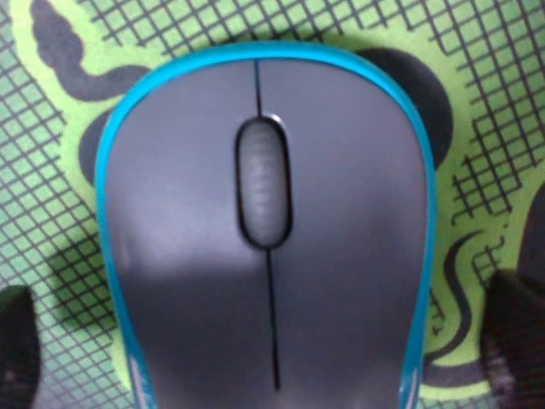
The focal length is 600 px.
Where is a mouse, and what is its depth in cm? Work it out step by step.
Position in the image: (266, 203)
Edges: (98, 225), (433, 225)
Size in pixels = 433 - 98 = 335 px
Physical size ~ 5.8 cm
Depth = focal length * physical size / size in pixels = 600 * 5.8 / 335 = 10.4 cm
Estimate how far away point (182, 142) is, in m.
0.100
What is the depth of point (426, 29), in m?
0.114
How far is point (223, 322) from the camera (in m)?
0.101
